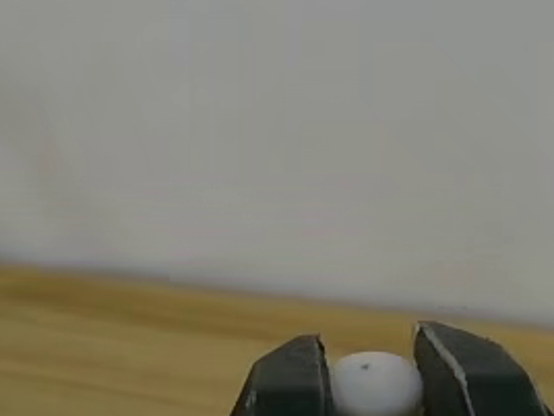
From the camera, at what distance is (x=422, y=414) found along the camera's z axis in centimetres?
9.0

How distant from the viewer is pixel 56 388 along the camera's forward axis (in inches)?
5.93

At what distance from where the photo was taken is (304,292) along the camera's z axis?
15.9 centimetres

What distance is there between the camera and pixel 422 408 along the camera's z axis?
0.09 m

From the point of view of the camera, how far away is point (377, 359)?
0.311 ft
